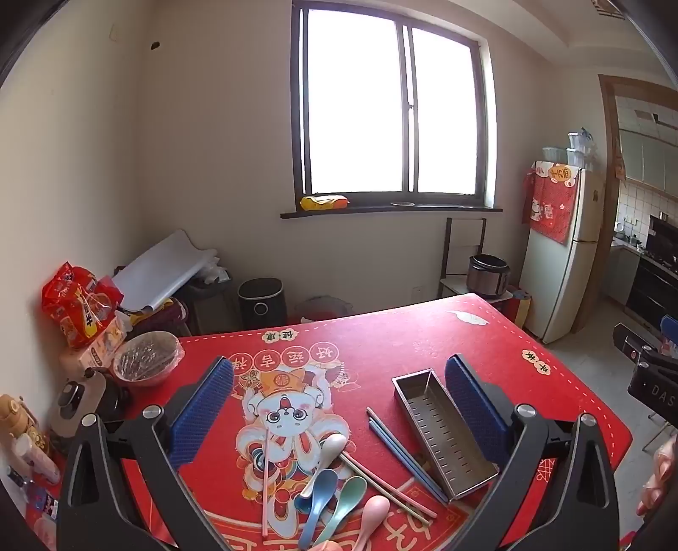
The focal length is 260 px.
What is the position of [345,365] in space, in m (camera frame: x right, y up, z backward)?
(0.020, -0.198, -0.594)

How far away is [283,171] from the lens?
1225 mm

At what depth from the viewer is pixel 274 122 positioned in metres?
1.111

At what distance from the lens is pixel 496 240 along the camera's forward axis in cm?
171.9

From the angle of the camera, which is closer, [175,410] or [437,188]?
[175,410]

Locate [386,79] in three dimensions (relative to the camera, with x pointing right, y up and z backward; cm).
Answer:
(30.2, 123.5, -121.4)

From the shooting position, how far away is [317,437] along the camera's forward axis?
41.6cm

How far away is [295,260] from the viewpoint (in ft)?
4.632

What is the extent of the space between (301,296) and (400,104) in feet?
4.388

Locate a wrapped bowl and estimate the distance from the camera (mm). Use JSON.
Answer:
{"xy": [146, 358], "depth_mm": 491}

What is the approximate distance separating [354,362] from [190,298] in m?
0.807

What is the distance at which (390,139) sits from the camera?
1.399 meters

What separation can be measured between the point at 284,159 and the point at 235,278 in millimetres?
689

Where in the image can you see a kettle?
[81, 402]

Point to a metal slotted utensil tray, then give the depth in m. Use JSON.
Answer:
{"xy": [445, 432], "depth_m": 0.402}

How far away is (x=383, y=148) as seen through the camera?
1418 millimetres

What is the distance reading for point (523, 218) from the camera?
1651 mm

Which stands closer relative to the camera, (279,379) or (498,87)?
(279,379)

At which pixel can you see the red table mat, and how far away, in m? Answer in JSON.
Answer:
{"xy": [382, 339], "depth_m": 0.684}

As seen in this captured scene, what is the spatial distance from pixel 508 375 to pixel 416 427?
30.5 cm

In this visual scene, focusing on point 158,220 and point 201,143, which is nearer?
point 201,143
